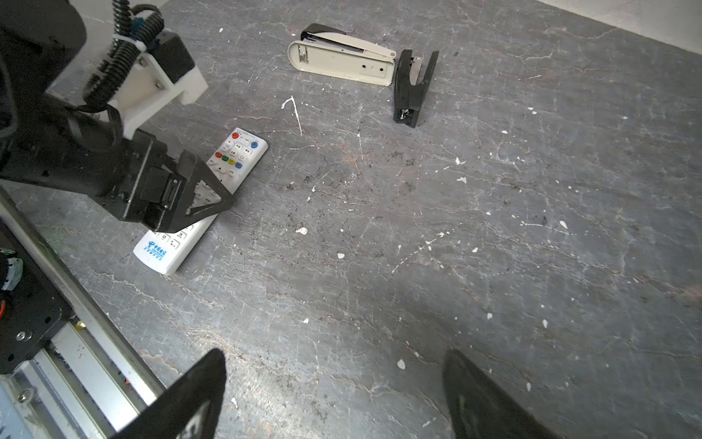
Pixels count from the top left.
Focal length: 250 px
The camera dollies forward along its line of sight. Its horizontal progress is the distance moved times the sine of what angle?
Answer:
around 22 deg
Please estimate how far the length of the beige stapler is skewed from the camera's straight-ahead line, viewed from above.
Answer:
around 73 deg
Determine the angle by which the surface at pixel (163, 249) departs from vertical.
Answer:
around 87 deg
